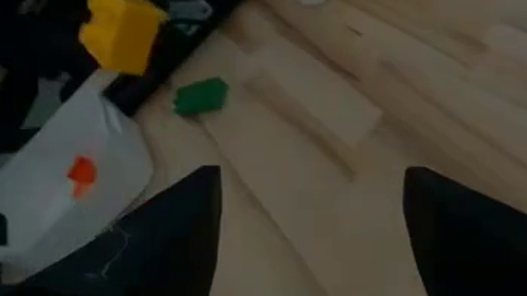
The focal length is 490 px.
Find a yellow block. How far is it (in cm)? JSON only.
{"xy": [117, 36], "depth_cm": 20.9}
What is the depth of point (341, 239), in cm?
38.0
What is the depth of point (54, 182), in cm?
60.6
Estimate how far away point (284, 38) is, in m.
0.561
